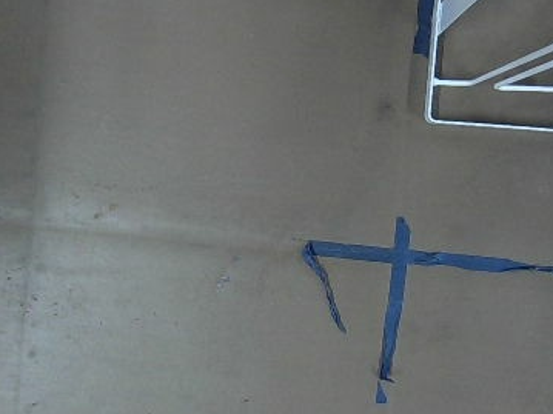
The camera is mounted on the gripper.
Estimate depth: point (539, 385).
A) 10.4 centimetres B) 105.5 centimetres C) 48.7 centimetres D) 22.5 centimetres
C)
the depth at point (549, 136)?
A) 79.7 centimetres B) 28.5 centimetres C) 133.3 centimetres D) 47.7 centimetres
D)
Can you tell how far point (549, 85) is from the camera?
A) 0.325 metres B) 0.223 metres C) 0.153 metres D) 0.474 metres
D)
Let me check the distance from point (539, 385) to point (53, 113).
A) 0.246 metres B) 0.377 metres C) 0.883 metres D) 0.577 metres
B)
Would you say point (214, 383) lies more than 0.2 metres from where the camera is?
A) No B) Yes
B)
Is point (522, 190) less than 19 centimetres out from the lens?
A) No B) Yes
A)
